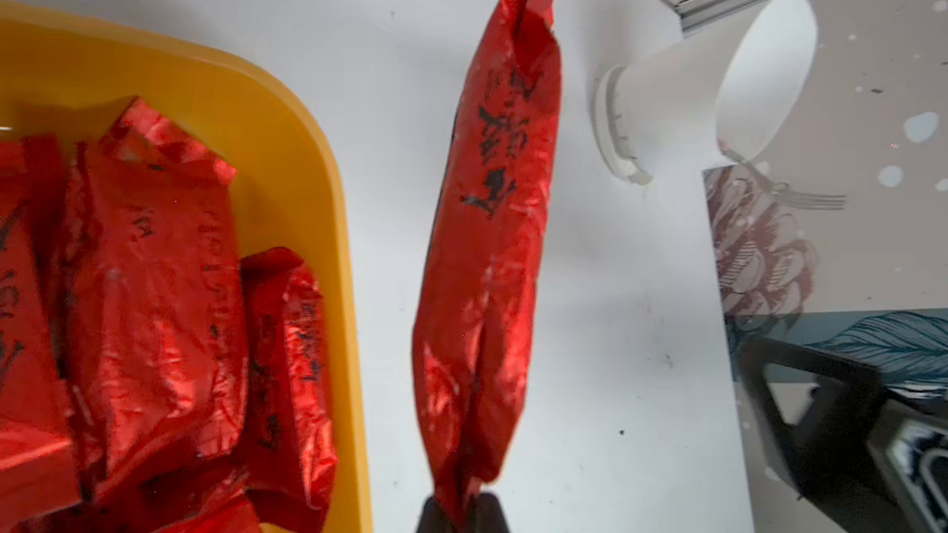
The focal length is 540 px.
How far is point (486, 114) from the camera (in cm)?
9.6
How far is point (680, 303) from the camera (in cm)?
61.9
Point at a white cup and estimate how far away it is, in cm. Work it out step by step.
Position in the image: (704, 98)
Edges: (687, 38), (743, 160)
Size in the image = sqrt((743 - 687)**2 + (160 - 38)**2) = 134 px
Physical size ~ 12.0 cm
Distance = focal length * physical size / size in the image = 540 * 12.0 / 134 = 48.4 cm
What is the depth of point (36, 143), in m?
0.188
